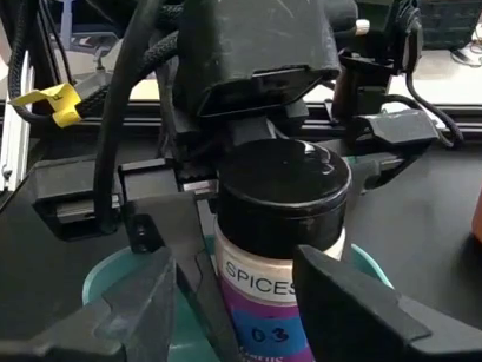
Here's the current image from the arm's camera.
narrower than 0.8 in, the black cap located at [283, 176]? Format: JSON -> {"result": false}
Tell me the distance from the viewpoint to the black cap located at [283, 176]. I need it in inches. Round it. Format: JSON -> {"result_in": 5}
